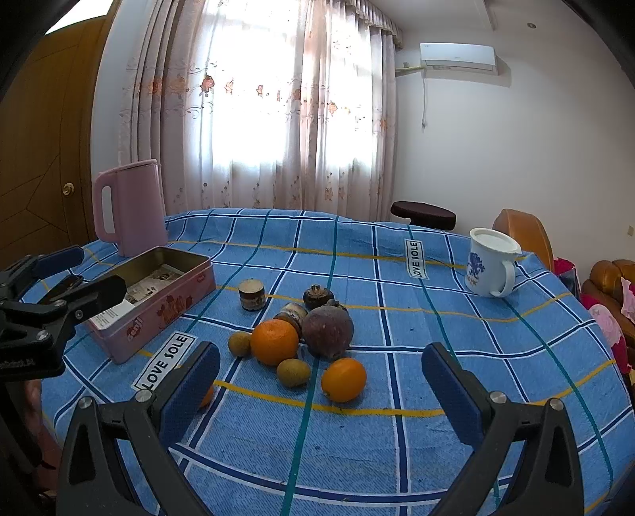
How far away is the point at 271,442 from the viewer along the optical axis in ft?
0.480

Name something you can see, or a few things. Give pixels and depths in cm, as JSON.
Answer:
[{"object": "mangosteen", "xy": [318, 296], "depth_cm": 30.6}, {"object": "dark purple fruit", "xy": [328, 328], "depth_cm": 21.9}, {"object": "white mug", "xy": [490, 261], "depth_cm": 31.8}, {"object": "small jar", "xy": [251, 293], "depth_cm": 29.0}]

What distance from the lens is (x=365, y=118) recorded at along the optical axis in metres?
1.832

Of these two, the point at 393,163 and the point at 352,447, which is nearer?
the point at 352,447

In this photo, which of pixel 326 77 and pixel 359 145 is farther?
pixel 359 145

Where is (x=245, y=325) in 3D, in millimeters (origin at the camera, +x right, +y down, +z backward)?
(-88, 61, -273)

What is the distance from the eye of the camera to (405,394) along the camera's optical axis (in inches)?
7.40

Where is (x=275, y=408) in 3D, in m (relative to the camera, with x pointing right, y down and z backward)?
(-0.037, 0.112, -0.177)

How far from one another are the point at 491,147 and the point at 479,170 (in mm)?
285

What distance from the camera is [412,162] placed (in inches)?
88.57

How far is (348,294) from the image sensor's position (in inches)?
13.54

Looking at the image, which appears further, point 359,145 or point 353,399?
point 359,145

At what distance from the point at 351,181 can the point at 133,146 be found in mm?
1740

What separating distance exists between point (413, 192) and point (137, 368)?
2.650 metres

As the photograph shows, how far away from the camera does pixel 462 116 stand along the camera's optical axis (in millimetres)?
1725

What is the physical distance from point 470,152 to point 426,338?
2.424 metres

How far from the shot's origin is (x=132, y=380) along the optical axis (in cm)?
17.2

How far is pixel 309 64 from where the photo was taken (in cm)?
115.6
